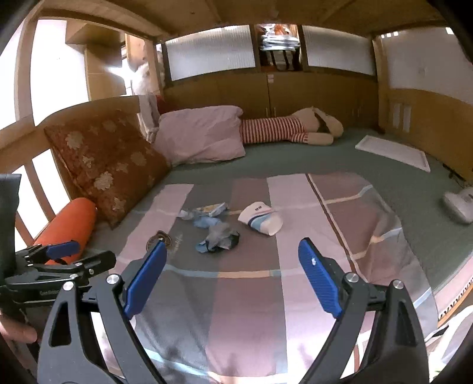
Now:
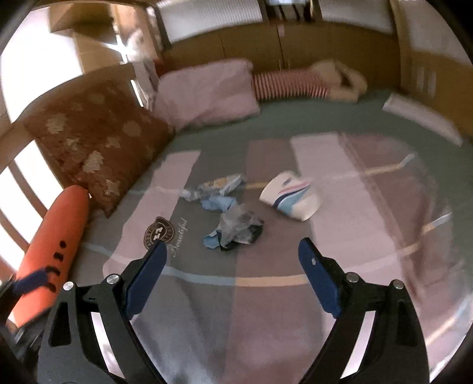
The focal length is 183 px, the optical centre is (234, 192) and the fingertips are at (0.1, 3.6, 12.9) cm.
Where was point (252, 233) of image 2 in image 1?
[231, 241]
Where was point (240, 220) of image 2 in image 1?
[223, 232]
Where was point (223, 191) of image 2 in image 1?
[211, 213]
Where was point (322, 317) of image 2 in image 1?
[284, 298]
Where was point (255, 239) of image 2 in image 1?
[233, 246]
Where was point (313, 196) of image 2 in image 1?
[277, 218]
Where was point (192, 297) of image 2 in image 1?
[186, 284]
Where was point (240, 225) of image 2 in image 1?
[223, 235]
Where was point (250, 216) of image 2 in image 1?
[230, 229]
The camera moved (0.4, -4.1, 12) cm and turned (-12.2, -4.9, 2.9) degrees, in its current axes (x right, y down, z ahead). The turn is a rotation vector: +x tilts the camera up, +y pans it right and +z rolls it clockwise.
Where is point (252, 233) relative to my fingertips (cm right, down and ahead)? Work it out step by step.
Match in image 1: (231, 241)
Lens distortion: small
With the camera's turn undone = (231, 241) rotated by (12.2, 4.9, -2.9) degrees = (248, 201)
Disparity in y = 201 - 233 = -32 px
Pixels from centre = 201 - 192 = 9 px
Depth = (focal length * move down - pixels from centre * move ahead) / disparity = (183 * (-4.1) - 9 * 12) / (-32) = (-750.3 - 108) / (-32) = -858.3 / (-32) = 26.8 cm
Right of the camera: about 2.7 cm
Down from the camera: about 6.2 cm
Offset = (right, down, depth) - fingertips = (2.7, 6.2, 26.8) - (0.1, 3.6, 12.9) = (2.6, 2.6, 13.9) cm
Between the fingers? no
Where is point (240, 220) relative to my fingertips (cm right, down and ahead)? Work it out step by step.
Match in image 1: (223, 232)
Lens distortion: small
With the camera's turn undone = (223, 232) rotated by (12.2, 4.9, -2.9) degrees = (240, 192)
Disparity in y = 192 - 220 = -28 px
Pixels from centre = 192 - 192 = 0 px
Depth = (focal length * move down - pixels from centre * move ahead) / disparity = (183 * (-4.1) - 0 * 12) / (-28) = (-750.3 - 0) / (-28) = -750.3 / (-28) = 26.8 cm
Right of the camera = (x - centre x) * depth / focal length = (240 - 234) * 26.8 / 183 = 0.9 cm
Down from the camera = (y - centre y) * depth / focal length = (220 - 192) * 26.8 / 183 = 4.1 cm
Offset = (right, down, depth) - fingertips = (0.9, 4.1, 26.8) - (0.1, 3.6, 12.9) = (0.8, 0.5, 13.9) cm
Between the fingers? no
